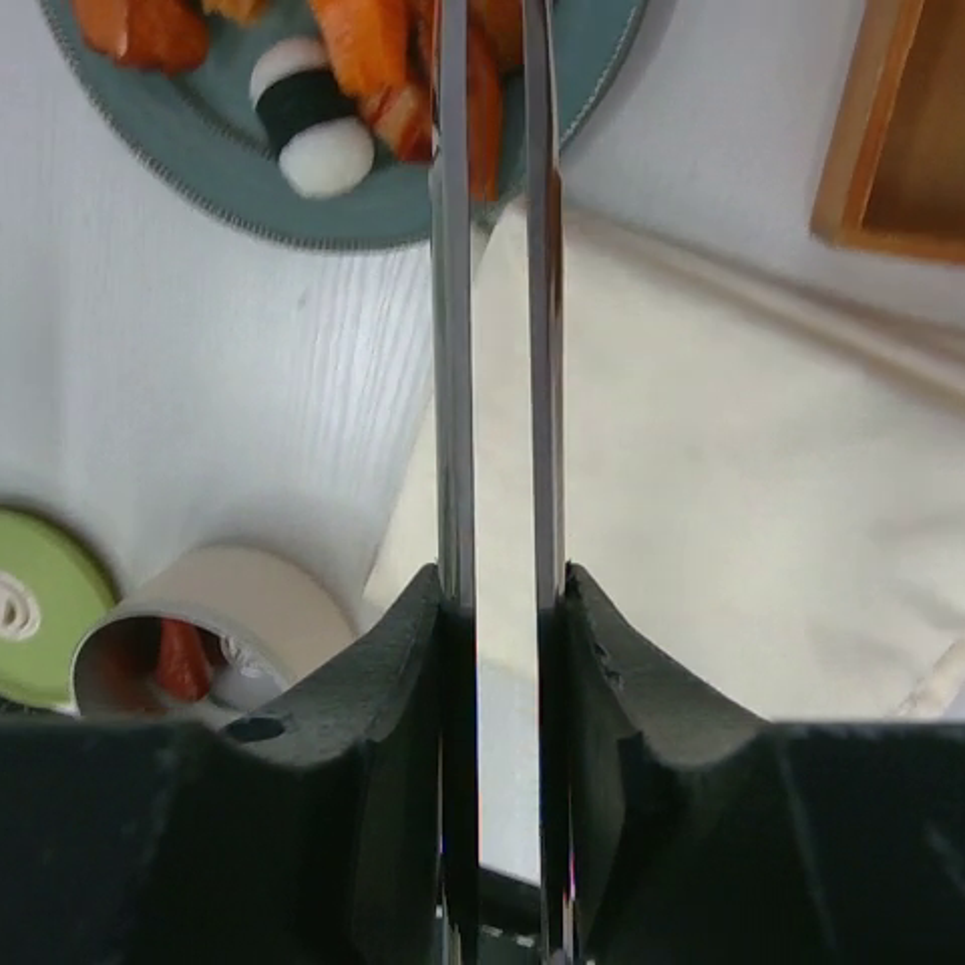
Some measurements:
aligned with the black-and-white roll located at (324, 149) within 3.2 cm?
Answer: nope
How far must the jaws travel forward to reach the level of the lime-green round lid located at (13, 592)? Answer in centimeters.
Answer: about 13.1 cm
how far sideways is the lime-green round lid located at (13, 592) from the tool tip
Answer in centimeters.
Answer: 25.8 cm to the left
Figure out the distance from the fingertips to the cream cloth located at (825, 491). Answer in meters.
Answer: about 0.180 m
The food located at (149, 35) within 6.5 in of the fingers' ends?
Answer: nope
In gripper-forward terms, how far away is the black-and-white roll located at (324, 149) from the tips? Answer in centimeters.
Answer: about 16.8 cm
